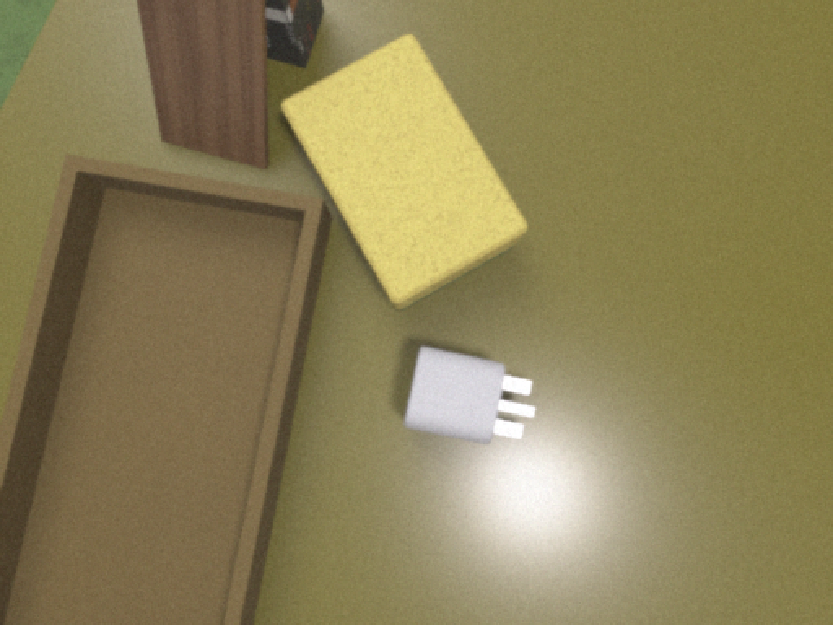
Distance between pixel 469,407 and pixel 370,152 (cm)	12.7
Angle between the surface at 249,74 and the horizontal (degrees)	54
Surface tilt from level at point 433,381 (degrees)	0
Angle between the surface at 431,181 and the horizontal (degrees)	0
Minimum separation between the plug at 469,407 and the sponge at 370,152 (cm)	2.2
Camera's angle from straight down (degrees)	6
